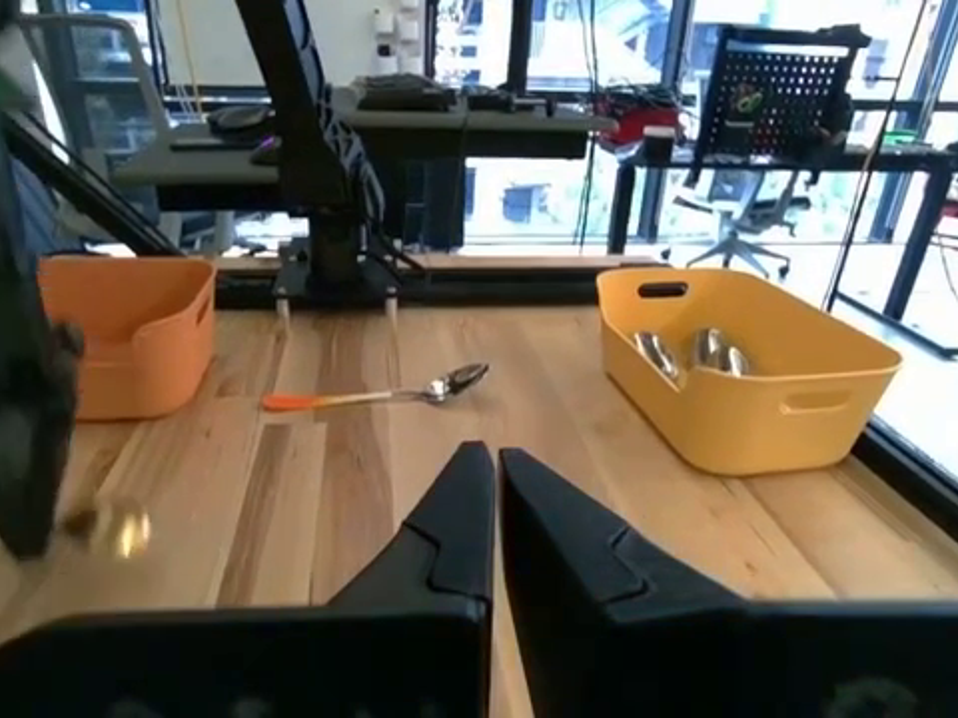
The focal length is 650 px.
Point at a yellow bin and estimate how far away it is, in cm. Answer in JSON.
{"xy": [775, 419], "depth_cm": 39.0}
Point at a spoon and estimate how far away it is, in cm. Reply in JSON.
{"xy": [464, 377], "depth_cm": 50.6}
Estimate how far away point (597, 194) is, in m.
3.211
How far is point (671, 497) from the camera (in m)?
0.399
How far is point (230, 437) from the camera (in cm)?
44.3
